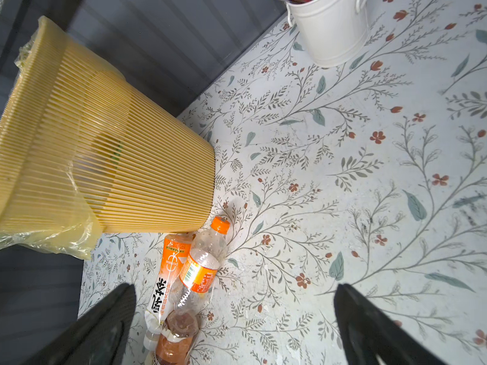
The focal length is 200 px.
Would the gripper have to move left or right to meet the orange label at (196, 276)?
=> left
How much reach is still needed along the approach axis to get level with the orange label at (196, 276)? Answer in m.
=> about 0.164 metres
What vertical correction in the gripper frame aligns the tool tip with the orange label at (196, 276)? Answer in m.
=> 0.191 metres down
